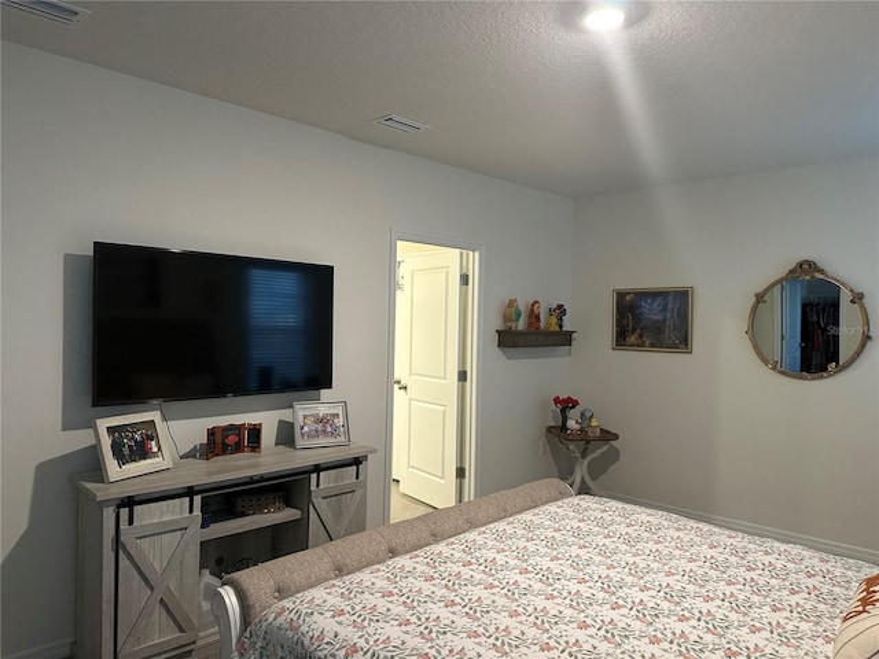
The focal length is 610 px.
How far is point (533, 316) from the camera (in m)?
4.844
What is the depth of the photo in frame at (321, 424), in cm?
330.3
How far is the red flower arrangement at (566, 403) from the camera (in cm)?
485.2
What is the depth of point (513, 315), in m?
4.699
